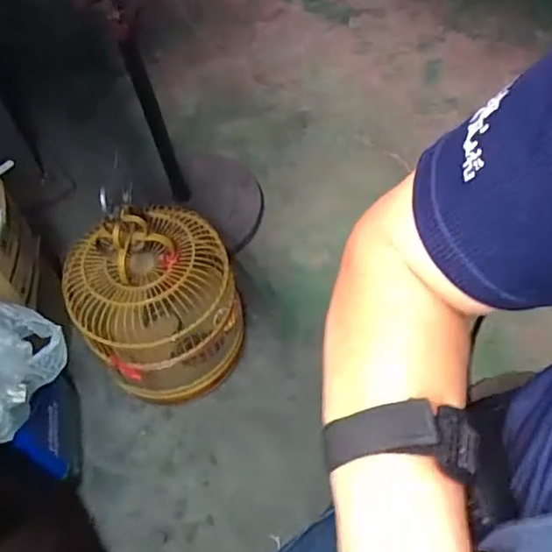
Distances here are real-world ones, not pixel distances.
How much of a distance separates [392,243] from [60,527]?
1.117 m

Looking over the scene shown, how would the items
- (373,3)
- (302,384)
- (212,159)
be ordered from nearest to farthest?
(302,384) < (212,159) < (373,3)

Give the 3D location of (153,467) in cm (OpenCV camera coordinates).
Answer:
(-26.1, 40.9, 122.2)

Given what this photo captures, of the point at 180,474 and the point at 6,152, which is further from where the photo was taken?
the point at 6,152

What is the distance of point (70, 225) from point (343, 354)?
5.541 feet

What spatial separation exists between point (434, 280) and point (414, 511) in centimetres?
11.3

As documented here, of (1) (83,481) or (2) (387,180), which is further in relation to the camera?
(2) (387,180)

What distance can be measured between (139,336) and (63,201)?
92.0 cm

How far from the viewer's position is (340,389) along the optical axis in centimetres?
30.5

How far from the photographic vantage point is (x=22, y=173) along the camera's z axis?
5.669 ft

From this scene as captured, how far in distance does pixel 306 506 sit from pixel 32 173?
1.271 metres

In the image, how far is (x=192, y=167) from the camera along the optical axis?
1.646 metres

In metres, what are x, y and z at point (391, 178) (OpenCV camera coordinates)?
(0.361, -0.306, 1.791)

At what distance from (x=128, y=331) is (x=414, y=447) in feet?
2.869

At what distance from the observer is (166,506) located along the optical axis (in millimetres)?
1184

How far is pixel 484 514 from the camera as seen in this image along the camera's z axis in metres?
0.302

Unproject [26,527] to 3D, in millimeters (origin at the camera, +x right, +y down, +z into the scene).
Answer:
(-495, 499, 1135)

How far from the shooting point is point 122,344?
1072 mm

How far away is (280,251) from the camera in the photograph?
1559 millimetres

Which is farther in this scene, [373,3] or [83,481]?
[373,3]

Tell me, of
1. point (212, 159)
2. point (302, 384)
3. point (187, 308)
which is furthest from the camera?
point (212, 159)

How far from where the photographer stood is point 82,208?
1845 mm

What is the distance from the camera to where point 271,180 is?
5.581 feet
